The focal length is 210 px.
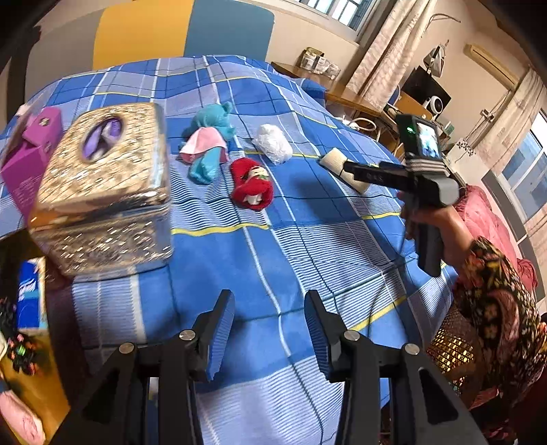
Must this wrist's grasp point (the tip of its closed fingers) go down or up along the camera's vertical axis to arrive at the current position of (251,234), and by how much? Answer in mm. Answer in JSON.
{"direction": "up", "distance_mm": 40}

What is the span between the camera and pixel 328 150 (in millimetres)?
433

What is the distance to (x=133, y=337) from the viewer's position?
14.0cm

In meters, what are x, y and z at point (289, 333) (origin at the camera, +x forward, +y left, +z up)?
(0.187, -0.019, -0.090)

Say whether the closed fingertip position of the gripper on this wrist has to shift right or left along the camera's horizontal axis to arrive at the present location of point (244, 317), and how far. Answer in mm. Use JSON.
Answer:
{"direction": "left", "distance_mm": 22}

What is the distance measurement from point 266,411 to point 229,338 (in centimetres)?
7.4

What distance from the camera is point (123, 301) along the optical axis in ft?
0.51

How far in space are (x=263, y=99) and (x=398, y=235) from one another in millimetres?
437

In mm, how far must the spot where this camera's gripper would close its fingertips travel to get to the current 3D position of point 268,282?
81

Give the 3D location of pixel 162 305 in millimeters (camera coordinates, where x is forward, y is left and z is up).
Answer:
(167, 97, -60)

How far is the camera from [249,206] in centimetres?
26.2

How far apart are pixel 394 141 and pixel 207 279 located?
2.14 metres

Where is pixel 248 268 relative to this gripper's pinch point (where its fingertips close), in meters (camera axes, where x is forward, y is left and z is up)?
(0.082, 0.021, 0.005)

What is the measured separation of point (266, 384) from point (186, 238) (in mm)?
164

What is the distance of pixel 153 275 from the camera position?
180mm

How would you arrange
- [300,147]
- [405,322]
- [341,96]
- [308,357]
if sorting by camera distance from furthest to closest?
[341,96], [300,147], [405,322], [308,357]

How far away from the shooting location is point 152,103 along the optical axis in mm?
178

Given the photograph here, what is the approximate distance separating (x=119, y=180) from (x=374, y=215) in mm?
384

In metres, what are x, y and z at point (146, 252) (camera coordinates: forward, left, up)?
(0.152, 0.100, -0.011)

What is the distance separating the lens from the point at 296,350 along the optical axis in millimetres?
179

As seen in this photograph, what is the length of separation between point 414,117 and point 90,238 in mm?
340

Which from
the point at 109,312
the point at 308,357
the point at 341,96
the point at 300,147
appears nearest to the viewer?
the point at 109,312

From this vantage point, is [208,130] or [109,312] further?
[208,130]

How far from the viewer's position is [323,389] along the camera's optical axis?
16.1 cm

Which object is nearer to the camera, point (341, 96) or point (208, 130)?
point (208, 130)

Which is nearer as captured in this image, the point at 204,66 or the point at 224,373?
the point at 224,373

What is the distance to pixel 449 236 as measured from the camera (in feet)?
0.60
